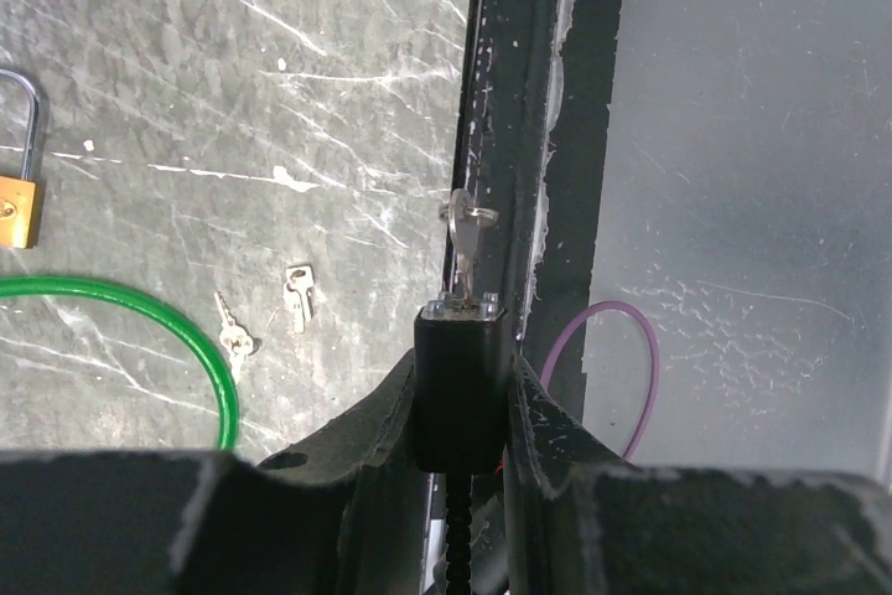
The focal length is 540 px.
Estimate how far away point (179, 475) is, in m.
0.036
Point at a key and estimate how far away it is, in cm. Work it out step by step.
Pixel: (300, 282)
Endpoints: (296, 332), (300, 266)
Size in pixels = sqrt((300 - 296)**2 + (332 - 266)**2) = 66 px
Real size ~ 5.2 cm
Distance = focal length * real size / size in pixels = 540 * 5.2 / 66 = 42.5 cm
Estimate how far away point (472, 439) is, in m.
0.107
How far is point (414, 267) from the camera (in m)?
0.431
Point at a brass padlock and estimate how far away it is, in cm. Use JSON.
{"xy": [4, 205], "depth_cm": 34.8}
